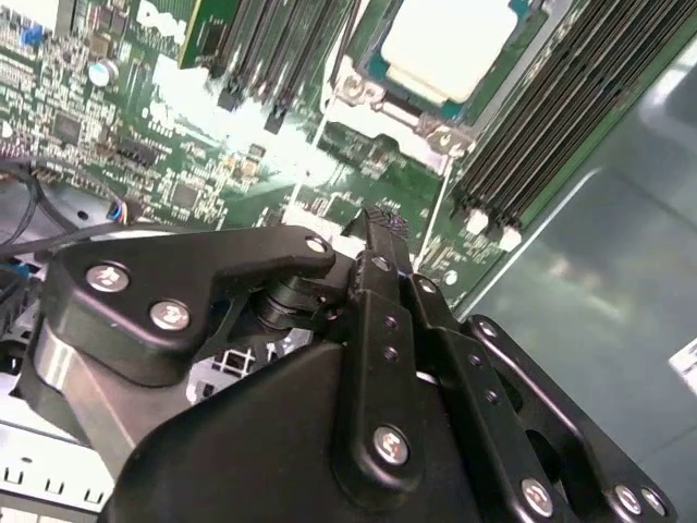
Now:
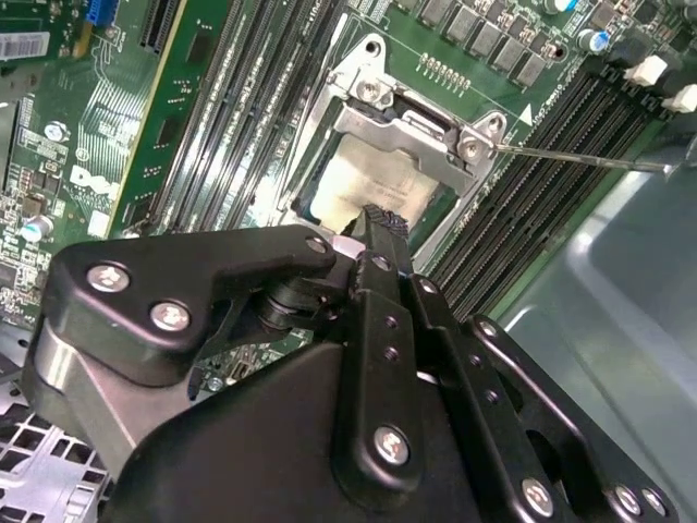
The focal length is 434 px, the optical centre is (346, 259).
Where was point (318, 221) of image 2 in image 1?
[386, 66]
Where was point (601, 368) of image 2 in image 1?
[682, 202]
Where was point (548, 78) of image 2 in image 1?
out of view
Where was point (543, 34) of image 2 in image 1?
out of view
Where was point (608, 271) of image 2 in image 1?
[689, 116]
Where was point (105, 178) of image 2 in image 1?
[172, 15]
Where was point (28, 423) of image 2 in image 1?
hidden
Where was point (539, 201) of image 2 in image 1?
[616, 47]
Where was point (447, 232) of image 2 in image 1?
[514, 85]
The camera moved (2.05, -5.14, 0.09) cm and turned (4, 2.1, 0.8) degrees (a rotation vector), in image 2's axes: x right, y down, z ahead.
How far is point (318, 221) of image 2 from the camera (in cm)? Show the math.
Match in image 1: (386, 66)
Lens distortion: small
Corrected for the turn = (386, 66) rotated by (-4, -2.1, -0.8) degrees = (367, 101)
Shift in y = 101 - 221 = -120 px
Pixels from centre = 101 - 259 = -158 px
Depth = (focal length · move down - pixels from centre · move ahead) / shift = (434 · (-5.14) - (-158) · 0.09) / (-120) = (-2230.76 - (-14.22)) / (-120) = -2216.54 / (-120) = 18.5 cm
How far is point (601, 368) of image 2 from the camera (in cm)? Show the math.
Match in image 1: (682, 202)
Lens distortion: small
Corrected for the turn = (682, 202) rotated by (-4, -2.1, -0.8) degrees = (654, 229)
Shift in y = 229 - 368 = -139 px
Pixels from centre = 229 - 259 = -30 px
Depth = (focal length · move down - pixels from centre · move ahead) / shift = (434 · (-5.14) - (-30) · 0.09) / (-139) = (-2230.76 - (-2.7)) / (-139) = -2228.06 / (-139) = 16.0 cm
